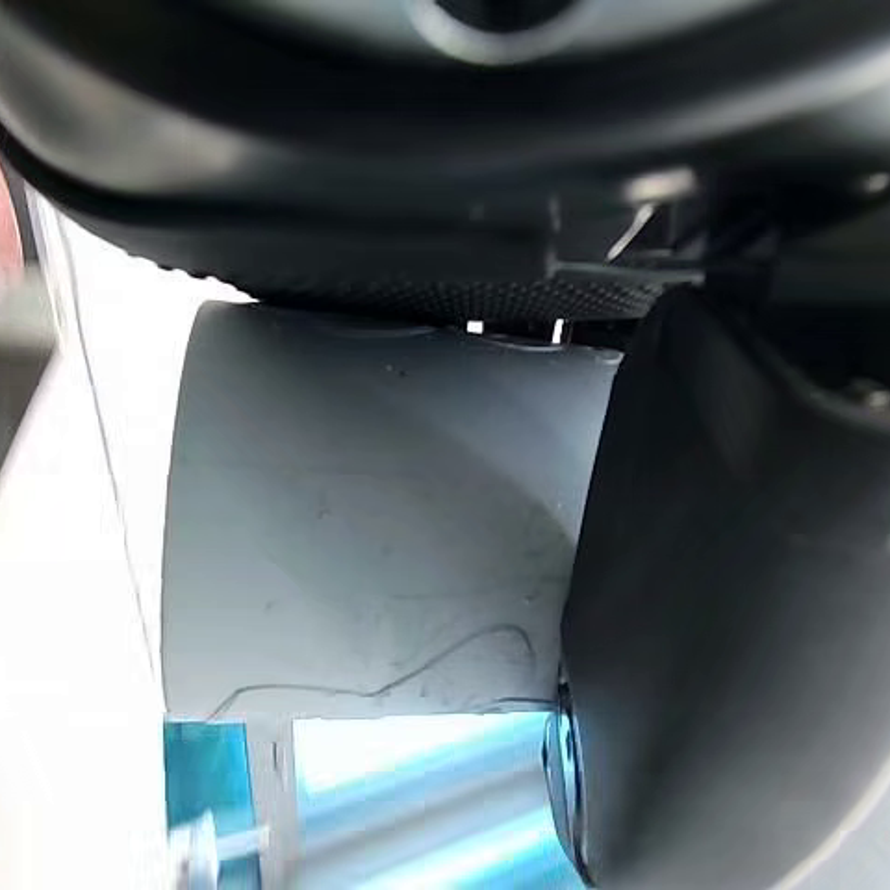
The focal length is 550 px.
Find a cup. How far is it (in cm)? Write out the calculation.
Pixel: (368, 536)
Endpoints: (353, 715), (404, 328)
Apparent size = sqrt((404 - 353)^2 + (715 - 328)^2) = 390 px
Physical size: about 5.6 cm
Depth = focal length * physical size / apparent size = 550 * 5.6 / 390 = 7.9 cm
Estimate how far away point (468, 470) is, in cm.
7.9
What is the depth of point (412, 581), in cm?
7.7
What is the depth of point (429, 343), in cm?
8.3
